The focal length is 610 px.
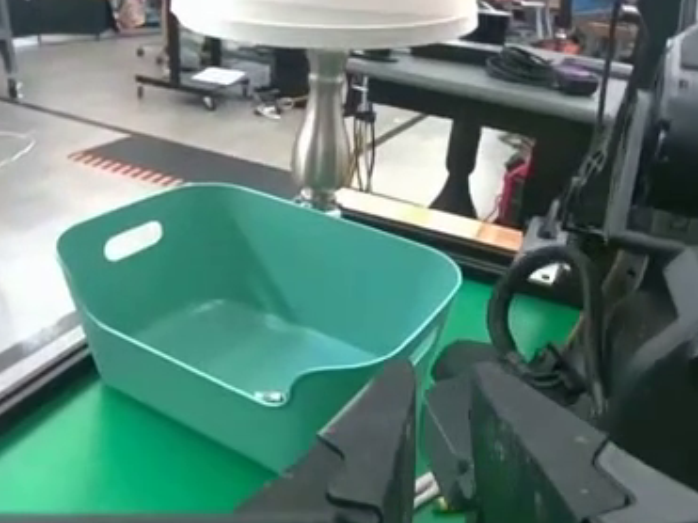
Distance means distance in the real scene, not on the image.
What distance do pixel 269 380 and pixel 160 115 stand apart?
3.835 meters

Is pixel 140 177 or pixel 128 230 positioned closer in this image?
pixel 128 230

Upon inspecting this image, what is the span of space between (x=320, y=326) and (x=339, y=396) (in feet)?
0.674

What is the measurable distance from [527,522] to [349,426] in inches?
0.99

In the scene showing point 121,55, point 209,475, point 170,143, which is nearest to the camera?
point 209,475

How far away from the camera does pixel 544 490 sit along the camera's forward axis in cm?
6.6

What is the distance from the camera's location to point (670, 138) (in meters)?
0.215

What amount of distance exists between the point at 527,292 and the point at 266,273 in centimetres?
29.6

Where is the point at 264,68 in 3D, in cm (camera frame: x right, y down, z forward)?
(-63.7, -147.7, 477.8)

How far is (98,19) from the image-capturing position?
5356mm

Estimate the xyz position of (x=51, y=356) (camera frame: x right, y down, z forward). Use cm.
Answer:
(-23.2, 7.5, 48.9)

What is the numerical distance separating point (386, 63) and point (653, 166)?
0.915m

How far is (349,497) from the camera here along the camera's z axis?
0.060 m

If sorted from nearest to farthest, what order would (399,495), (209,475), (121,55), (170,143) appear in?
(399,495) < (209,475) < (170,143) < (121,55)

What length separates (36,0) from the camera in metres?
4.997

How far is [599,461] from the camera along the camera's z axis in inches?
2.60

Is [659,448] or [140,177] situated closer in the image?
[659,448]

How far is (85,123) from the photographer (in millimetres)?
3789

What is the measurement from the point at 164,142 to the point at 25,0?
237.9cm

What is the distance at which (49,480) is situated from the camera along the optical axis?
0.404 m

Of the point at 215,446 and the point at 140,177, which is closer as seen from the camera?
the point at 215,446

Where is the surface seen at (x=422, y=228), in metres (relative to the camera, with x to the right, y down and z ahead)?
(0.095, -0.041, 0.776)

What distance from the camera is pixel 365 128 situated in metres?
1.219
